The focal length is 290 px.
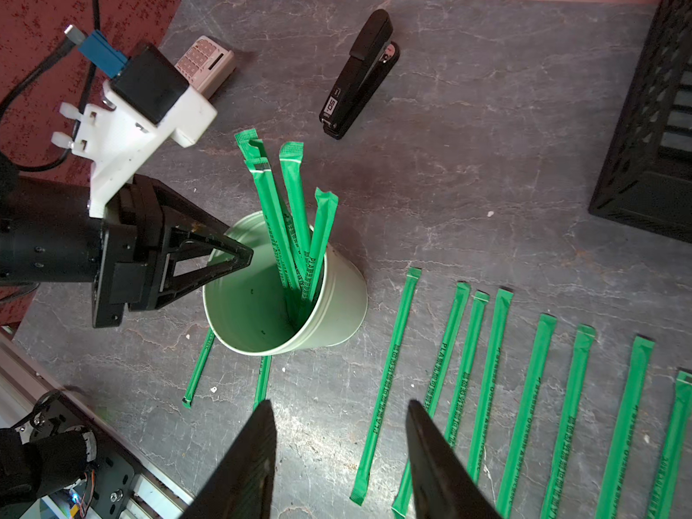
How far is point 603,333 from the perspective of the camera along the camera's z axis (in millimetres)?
289

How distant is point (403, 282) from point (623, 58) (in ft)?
1.14

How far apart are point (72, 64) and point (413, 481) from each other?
2.476ft

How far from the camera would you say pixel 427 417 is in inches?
3.44

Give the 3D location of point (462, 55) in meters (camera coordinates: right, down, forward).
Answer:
(0.155, -0.256, 0.388)

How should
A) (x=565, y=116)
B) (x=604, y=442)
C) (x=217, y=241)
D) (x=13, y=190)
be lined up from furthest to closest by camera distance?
(x=565, y=116)
(x=604, y=442)
(x=217, y=241)
(x=13, y=190)

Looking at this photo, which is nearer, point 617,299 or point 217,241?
point 217,241

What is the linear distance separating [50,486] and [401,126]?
603 mm

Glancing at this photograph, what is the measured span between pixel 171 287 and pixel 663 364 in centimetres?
42.9

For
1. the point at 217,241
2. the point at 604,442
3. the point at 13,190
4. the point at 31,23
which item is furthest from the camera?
the point at 31,23

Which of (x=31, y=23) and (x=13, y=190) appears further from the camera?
(x=31, y=23)

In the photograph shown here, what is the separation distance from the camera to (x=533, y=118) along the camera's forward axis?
348 millimetres

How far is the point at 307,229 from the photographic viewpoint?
8.52 inches

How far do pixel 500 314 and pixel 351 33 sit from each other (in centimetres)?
42.9

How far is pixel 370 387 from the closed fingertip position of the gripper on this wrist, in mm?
254

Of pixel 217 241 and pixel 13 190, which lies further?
pixel 217 241

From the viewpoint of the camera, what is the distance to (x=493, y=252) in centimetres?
32.9

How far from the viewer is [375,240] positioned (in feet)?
1.20

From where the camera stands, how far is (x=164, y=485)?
375 mm

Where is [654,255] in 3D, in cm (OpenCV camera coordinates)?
(30.4, -0.4, 29.1)

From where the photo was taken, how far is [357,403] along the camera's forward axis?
334 mm

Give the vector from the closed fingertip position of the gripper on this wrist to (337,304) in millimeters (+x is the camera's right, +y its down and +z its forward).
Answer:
(-6, -14, 150)

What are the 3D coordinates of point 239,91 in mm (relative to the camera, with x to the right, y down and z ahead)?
(-178, -261, 478)

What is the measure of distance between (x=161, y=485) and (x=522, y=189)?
559 millimetres

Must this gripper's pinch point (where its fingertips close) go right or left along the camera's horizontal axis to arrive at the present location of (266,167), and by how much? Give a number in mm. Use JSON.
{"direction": "left", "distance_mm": 50}

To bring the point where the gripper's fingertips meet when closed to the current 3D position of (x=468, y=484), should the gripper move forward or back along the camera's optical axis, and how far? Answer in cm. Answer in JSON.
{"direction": "back", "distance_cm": 3.0}

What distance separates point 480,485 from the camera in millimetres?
290
